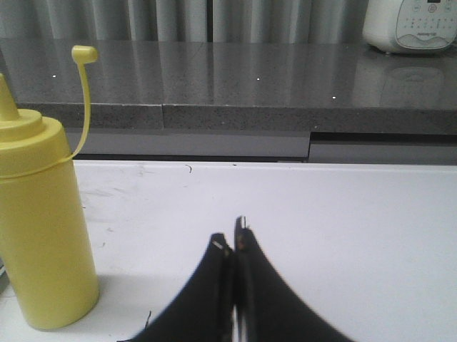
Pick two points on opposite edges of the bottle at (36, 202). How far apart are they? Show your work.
Physical size ≈ 17.6 cm
Edges: (18, 109), (61, 327)
Size in pixels = √((61 - 18)² + (327 - 109)²) = 222 px
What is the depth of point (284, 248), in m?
0.380
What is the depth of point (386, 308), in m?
0.309
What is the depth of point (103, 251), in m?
0.374
